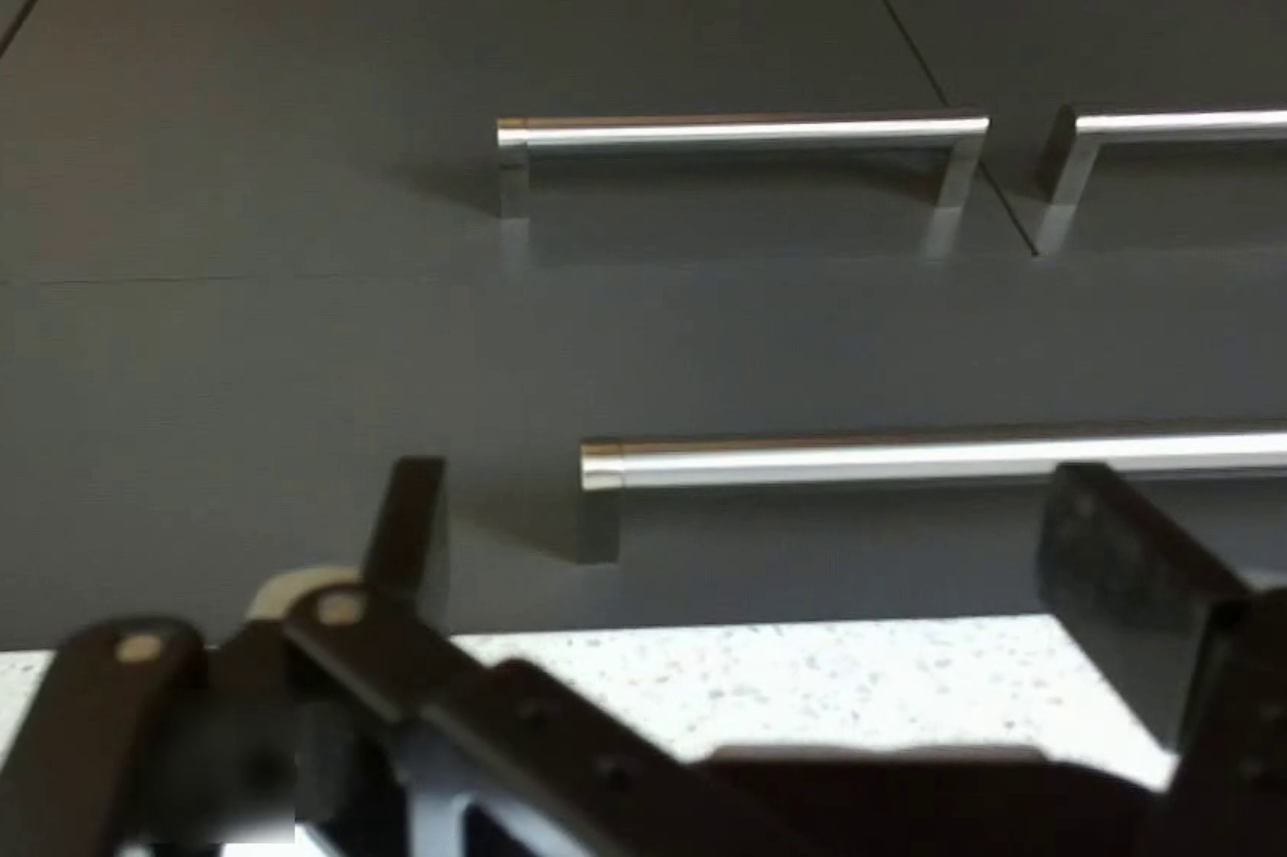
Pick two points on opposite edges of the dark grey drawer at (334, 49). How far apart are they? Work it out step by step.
Physical size ≈ 40.7 cm
Edge pixels: (4, 55), (902, 41)
Size in the image = √((902 − 4)² + (55 − 41)²) = 898 px
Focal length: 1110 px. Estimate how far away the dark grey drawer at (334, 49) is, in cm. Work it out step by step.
Depth = focal length × physical size ÷ size in the image = 1110 × 40.7 ÷ 898 = 50.3 cm
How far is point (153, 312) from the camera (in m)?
0.39
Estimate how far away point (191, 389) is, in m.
0.36
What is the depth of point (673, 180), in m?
0.43
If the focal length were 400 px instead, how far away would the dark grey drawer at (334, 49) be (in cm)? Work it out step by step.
Depth = focal length × physical size ÷ size in the image = 400 × 40.7 ÷ 898 = 18.1 cm
